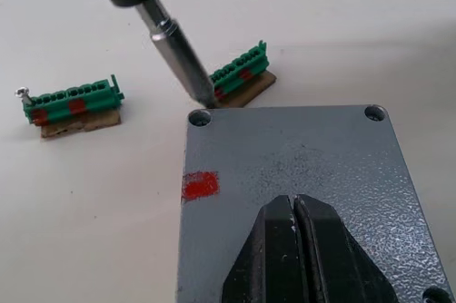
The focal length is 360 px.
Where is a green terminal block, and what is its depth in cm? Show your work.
Location: (59, 106)
Opposite edges: (26, 116), (119, 90)
Span in the image = √((119 − 26)² + (116 − 90)²) = 97 px
Real span ≈ 4.6 cm
Depth = focal length × real span ÷ span in the image = 360 × 4.6 ÷ 97 = 17.1 cm
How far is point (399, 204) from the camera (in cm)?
10.6
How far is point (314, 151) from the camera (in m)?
0.12
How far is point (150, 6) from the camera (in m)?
0.11
